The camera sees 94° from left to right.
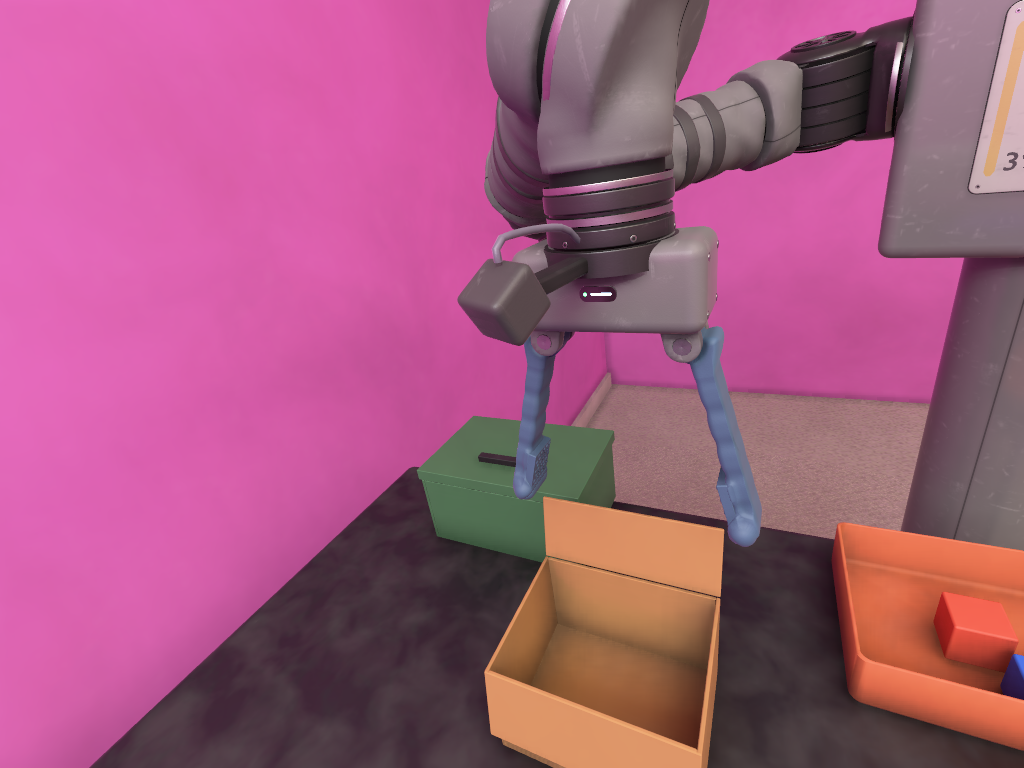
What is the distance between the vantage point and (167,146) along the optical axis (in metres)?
0.68

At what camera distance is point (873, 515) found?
1.56m

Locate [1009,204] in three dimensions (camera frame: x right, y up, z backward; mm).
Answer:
(496, 179, -480)

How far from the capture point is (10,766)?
0.57 metres

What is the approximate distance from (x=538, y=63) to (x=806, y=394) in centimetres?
252.6

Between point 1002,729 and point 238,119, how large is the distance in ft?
3.63

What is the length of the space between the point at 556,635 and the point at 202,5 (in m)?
0.97

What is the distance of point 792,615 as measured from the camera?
1.494 ft

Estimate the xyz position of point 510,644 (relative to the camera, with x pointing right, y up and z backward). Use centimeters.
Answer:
(-0.1, -20.8, -38.5)

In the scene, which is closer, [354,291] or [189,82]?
[189,82]

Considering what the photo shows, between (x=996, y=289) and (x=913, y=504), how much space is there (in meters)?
0.34

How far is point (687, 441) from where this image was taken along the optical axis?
2.10m

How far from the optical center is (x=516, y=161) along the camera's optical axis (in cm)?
30.2

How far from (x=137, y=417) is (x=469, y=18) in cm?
129.3

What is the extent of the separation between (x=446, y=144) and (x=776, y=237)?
1546mm

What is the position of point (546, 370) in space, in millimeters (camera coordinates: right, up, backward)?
(21, 8, -297)

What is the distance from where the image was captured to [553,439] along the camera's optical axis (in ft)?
1.99

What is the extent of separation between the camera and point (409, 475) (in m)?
0.77

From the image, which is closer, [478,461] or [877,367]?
[478,461]

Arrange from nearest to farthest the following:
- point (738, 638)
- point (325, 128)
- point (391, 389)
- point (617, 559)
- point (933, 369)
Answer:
point (617, 559), point (738, 638), point (325, 128), point (391, 389), point (933, 369)

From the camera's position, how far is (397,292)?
3.688ft

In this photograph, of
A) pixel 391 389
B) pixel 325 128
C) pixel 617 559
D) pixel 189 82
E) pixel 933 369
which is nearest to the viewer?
pixel 617 559

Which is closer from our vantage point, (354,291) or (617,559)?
(617,559)
